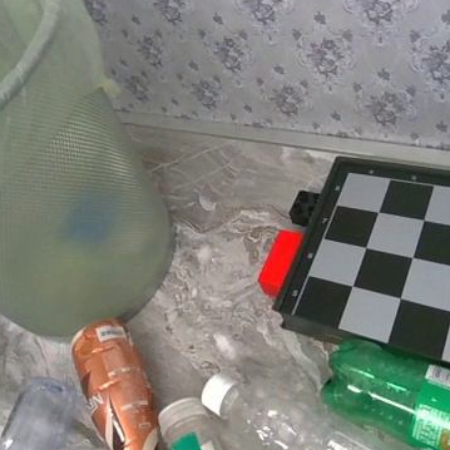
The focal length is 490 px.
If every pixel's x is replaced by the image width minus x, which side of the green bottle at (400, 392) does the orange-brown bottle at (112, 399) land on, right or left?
Right.
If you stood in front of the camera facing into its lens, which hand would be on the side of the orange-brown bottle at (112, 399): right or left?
Right.
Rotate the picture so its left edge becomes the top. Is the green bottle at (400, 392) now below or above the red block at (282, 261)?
Below.
